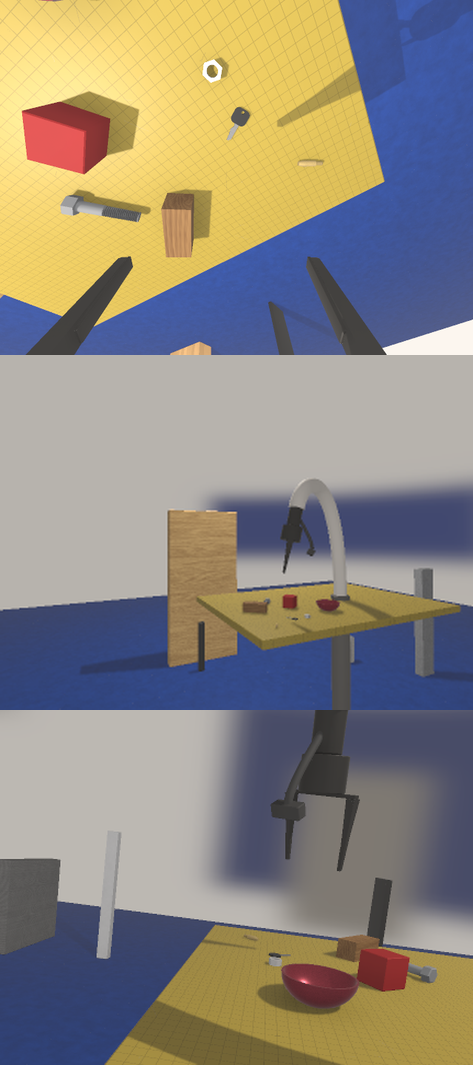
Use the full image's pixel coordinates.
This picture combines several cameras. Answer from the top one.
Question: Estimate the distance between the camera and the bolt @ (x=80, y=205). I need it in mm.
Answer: 265 millimetres.

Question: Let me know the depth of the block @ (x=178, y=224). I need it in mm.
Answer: 271 millimetres.

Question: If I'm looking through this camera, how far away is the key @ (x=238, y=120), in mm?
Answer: 239 millimetres.

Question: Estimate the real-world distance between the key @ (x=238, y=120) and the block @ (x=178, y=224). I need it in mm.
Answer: 164 millimetres.

